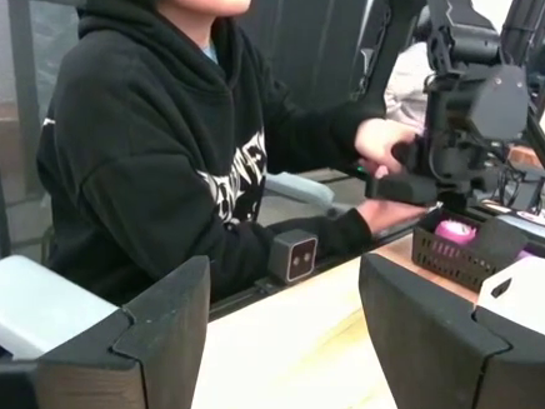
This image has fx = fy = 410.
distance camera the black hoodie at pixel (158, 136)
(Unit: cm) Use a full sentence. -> Looking through the camera, the black hoodie at pixel (158, 136) is about 40.6cm away.
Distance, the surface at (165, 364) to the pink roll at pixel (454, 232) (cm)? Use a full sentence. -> Between the surface at (165, 364) and the pink roll at pixel (454, 232), the distance is 52.6cm.
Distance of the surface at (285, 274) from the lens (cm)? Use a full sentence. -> The camera is separated from the surface at (285, 274) by 43.8cm.
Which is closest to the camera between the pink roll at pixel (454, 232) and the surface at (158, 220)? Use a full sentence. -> Of the pink roll at pixel (454, 232) and the surface at (158, 220), the one in front from the camera's view is the surface at (158, 220).
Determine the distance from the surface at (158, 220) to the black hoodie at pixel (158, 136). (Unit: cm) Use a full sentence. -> The 3D distance between the surface at (158, 220) and the black hoodie at pixel (158, 136) comes to 8.4cm.
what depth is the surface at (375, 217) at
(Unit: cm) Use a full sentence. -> The surface at (375, 217) appears at a camera distance of 55.0cm.
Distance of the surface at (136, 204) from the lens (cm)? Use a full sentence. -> The distance from the camera to the surface at (136, 204) is 39.4cm.
